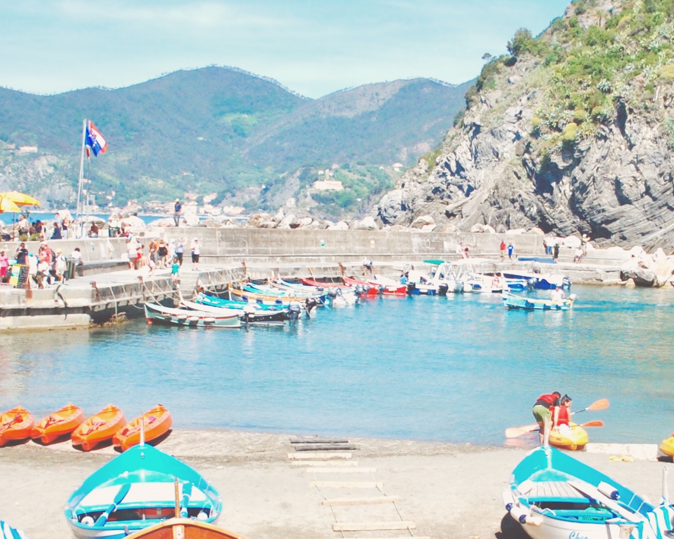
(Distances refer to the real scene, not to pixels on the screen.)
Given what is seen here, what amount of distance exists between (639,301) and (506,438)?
50.1 meters

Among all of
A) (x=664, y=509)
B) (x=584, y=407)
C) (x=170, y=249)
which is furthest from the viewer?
(x=170, y=249)

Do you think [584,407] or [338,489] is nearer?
[338,489]

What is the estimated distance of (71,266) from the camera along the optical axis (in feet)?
192

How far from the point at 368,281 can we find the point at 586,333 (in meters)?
25.3

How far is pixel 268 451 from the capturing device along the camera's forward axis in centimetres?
2311

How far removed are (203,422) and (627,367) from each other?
19.4m

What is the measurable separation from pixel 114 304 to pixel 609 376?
26.2m

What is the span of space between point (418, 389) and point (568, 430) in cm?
1373

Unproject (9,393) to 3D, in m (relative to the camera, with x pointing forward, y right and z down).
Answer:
(33.25, -9.41, 3.67)

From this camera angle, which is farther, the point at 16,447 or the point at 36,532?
the point at 16,447

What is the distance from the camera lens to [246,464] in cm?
2134

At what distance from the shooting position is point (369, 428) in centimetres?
2883

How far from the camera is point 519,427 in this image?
2770cm

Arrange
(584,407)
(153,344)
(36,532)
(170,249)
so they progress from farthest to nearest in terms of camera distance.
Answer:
(170,249) → (153,344) → (584,407) → (36,532)

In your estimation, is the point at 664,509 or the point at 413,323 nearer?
the point at 664,509

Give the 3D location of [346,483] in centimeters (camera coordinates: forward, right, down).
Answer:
(1949, 17, 382)

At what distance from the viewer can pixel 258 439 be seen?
24.9 metres

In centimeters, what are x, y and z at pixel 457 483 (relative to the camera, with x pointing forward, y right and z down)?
(1964, 219, 389)

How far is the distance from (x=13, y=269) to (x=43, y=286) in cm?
166

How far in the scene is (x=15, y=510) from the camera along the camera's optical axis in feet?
58.3

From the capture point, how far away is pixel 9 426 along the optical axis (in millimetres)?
23508

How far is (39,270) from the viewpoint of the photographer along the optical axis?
180 ft
